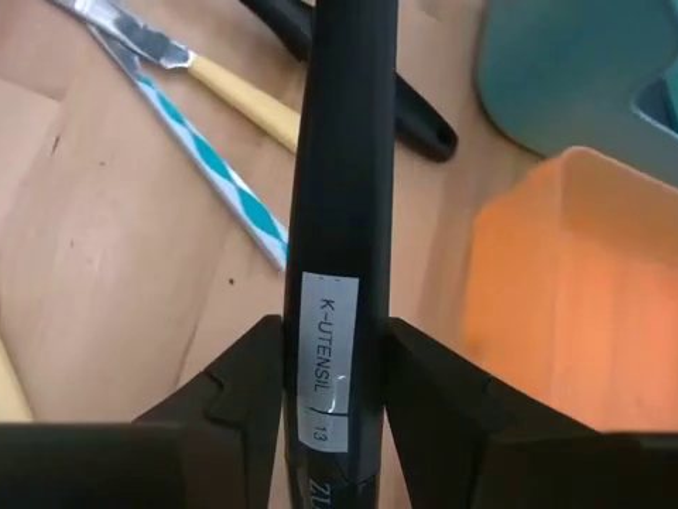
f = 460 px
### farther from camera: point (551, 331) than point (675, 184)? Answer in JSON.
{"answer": false}

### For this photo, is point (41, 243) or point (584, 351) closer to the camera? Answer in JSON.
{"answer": "point (41, 243)"}

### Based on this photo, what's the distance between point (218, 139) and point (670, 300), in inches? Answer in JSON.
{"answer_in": 12.9}

